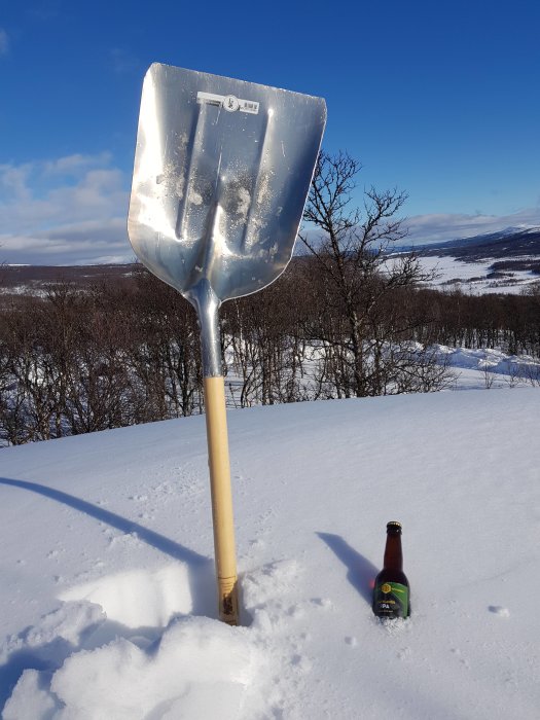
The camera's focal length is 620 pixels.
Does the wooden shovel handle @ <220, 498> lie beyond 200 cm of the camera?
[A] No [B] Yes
A
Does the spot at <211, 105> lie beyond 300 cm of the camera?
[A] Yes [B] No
B
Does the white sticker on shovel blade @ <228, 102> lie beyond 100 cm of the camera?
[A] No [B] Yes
B
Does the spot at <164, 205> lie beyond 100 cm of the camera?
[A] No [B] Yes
B
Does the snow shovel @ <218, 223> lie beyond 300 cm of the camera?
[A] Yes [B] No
B
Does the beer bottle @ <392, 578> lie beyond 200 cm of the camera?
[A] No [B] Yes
A
